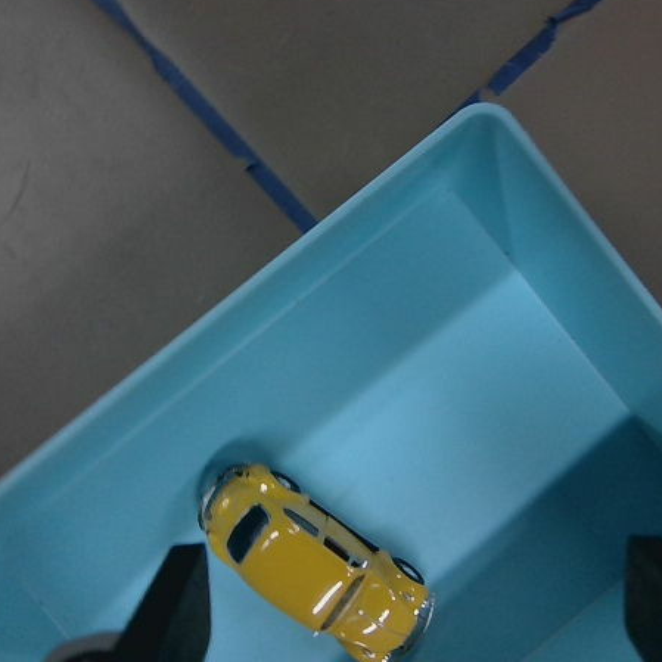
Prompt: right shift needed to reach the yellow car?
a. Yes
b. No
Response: b.

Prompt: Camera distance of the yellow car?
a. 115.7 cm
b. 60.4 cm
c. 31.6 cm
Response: c.

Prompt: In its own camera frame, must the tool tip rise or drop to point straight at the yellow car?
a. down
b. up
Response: a.

